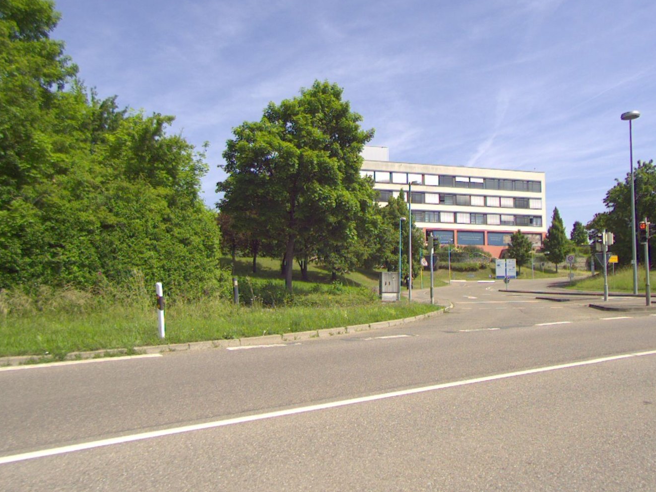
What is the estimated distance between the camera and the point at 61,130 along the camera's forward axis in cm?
1717

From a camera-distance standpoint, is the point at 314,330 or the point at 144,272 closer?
the point at 314,330

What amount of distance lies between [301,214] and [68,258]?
409 inches

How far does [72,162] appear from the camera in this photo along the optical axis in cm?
1473

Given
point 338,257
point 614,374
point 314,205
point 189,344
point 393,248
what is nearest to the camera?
point 614,374

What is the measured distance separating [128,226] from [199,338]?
798cm

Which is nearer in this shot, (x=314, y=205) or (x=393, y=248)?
(x=314, y=205)

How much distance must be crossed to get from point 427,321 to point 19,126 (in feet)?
44.6

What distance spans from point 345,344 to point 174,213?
9.75 m

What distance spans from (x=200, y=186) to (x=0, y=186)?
6.60 meters

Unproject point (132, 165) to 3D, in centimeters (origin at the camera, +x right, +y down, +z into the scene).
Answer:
(-692, -273, 1705)

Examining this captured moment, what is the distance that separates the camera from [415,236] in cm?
6051

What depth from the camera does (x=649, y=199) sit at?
186 feet

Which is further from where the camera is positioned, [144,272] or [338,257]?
[338,257]

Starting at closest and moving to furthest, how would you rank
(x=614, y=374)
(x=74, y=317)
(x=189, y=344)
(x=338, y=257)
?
1. (x=614, y=374)
2. (x=189, y=344)
3. (x=74, y=317)
4. (x=338, y=257)

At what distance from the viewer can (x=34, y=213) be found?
13801 millimetres

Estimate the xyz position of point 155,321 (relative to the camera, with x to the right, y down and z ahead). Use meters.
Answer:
(-3.42, 1.43, 9.50)

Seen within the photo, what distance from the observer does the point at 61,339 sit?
7673 mm

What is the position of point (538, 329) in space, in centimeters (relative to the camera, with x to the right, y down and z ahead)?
(477, 183, 1137)

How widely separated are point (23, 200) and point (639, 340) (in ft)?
50.9

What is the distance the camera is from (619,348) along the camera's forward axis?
8.64 metres

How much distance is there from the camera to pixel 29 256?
538 inches

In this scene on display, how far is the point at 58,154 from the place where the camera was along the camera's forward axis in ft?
50.6
